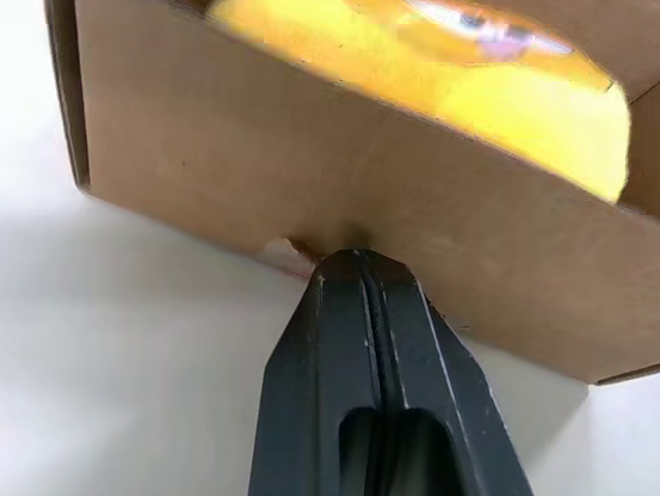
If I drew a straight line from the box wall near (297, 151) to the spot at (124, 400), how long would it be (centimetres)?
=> Estimated: 6.1 centimetres.
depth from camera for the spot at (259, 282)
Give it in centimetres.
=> Estimated at 11.0 centimetres.
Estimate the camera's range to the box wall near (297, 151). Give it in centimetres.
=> Roughly 7.3 centimetres from the viewpoint.
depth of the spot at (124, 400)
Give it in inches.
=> Estimated at 3.6 inches.
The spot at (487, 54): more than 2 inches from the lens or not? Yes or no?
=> yes
